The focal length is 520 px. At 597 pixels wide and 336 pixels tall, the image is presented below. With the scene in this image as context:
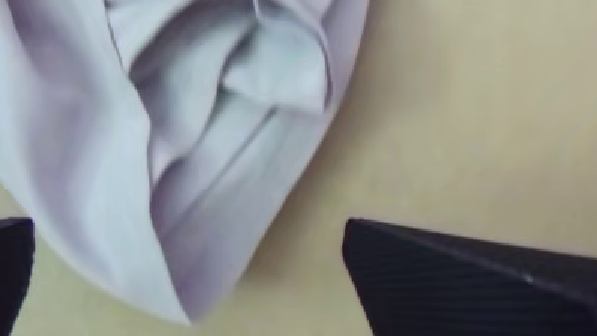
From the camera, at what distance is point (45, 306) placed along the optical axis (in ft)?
0.78

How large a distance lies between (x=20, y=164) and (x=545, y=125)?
0.22 m

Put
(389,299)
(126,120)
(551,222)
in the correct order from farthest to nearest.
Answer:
1. (551,222)
2. (126,120)
3. (389,299)

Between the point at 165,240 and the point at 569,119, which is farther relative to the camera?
the point at 569,119

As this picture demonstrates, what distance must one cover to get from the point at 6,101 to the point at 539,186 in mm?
228

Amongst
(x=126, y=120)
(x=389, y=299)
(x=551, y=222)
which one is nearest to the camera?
(x=389, y=299)

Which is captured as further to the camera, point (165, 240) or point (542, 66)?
point (542, 66)

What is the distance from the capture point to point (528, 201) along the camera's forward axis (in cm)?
21.7

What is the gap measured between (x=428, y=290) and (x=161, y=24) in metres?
0.14

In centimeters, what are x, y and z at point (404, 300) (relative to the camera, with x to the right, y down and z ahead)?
(2.0, 2.4, 9.2)

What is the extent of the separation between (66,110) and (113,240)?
2.12 inches

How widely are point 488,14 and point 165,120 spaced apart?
15.2cm

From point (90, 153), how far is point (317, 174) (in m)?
0.10

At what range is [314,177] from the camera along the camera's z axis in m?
0.23

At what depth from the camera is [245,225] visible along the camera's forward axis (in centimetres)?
20.1

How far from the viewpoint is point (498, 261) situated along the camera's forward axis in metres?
0.07

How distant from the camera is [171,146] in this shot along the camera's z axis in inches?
7.47

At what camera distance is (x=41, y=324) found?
23.8 cm

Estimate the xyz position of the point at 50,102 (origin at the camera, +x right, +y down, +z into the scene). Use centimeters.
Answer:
(-9.4, -2.4, 17.9)

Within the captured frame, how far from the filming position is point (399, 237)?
0.304 feet

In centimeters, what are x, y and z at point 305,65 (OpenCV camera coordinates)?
(0.3, -3.8, 18.9)

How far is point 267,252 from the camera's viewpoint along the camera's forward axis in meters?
0.23

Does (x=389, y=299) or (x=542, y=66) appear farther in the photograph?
(x=542, y=66)
